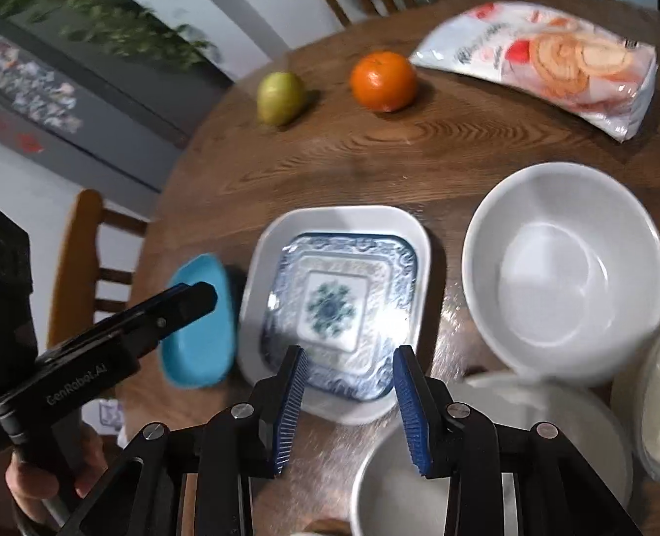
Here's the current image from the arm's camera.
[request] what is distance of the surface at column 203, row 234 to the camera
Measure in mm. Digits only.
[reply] 351
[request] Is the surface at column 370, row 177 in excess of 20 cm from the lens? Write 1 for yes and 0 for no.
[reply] 1
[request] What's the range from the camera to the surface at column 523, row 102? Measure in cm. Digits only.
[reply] 18.9
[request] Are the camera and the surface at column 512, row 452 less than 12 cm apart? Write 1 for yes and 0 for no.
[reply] 1
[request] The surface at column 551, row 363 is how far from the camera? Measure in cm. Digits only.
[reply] 11.6
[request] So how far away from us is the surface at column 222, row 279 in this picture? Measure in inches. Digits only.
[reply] 10.7
